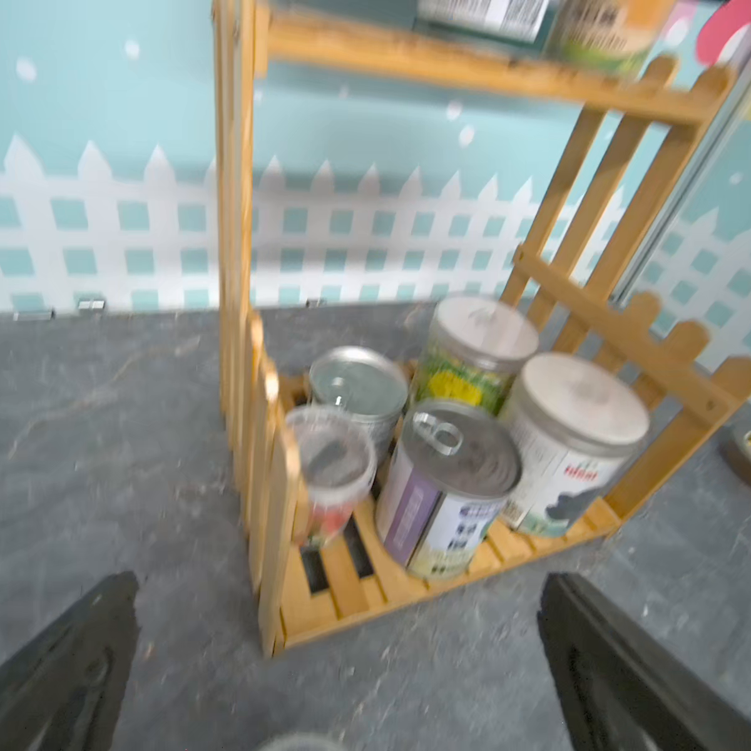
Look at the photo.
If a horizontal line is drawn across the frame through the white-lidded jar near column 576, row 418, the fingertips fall below it.
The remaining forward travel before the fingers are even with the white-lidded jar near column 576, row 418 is 0.157 metres.
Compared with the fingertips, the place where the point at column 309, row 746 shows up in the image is lower.
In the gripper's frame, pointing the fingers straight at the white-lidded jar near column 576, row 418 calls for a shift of 0.151 metres right and 0.059 metres down.
